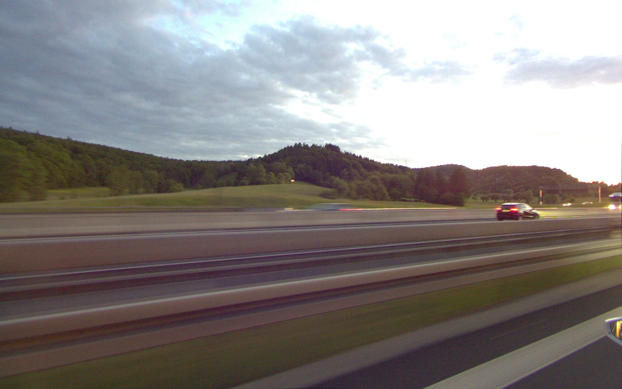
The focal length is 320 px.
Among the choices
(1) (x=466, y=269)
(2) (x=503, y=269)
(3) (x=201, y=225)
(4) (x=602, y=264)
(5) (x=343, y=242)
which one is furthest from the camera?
(3) (x=201, y=225)

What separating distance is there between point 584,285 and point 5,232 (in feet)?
63.7

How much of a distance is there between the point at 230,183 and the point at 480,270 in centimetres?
389

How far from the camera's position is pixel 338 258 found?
21.8ft

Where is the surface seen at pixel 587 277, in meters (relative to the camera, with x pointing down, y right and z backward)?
(1.55, 5.50, -6.40)

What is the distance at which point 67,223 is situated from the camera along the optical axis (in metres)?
14.6

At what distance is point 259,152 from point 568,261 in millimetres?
5435

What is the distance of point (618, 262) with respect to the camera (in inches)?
310

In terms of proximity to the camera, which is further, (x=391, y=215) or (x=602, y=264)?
(x=391, y=215)

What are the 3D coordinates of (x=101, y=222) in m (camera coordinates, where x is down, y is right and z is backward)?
(1.20, -10.12, -15.22)

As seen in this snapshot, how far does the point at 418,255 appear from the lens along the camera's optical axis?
7596 mm

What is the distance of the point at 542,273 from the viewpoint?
5669 mm

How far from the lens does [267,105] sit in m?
5.11

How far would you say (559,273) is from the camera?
20.7ft

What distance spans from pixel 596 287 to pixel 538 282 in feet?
3.64

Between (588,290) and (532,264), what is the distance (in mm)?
1779

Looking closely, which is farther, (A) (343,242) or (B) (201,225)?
(B) (201,225)

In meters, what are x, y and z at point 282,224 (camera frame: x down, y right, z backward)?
(1.62, -1.93, -19.87)

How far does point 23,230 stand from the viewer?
1374 centimetres

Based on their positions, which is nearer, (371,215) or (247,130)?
(247,130)

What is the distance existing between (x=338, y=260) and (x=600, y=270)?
5848mm

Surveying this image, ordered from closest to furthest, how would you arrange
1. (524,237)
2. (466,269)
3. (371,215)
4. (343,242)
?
(343,242) → (466,269) → (524,237) → (371,215)

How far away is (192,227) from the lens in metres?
17.2
